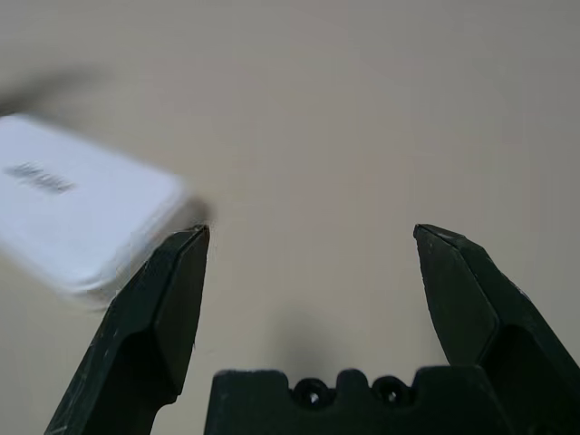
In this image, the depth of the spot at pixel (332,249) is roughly 8.1 inches.
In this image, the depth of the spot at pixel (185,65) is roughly 13.9 inches.
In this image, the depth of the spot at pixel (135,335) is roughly 2.9 inches.
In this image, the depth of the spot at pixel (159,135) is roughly 11.2 inches.
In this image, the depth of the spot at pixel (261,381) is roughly 2.4 inches.
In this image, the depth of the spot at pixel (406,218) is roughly 8.5 inches.
